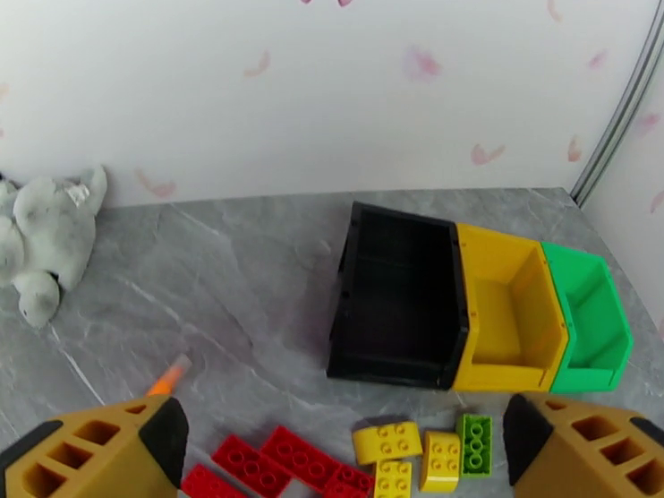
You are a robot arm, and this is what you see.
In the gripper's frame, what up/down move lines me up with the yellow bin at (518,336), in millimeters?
215 down
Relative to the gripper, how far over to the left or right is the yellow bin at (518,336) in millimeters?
208 right
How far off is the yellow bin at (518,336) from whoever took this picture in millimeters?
412
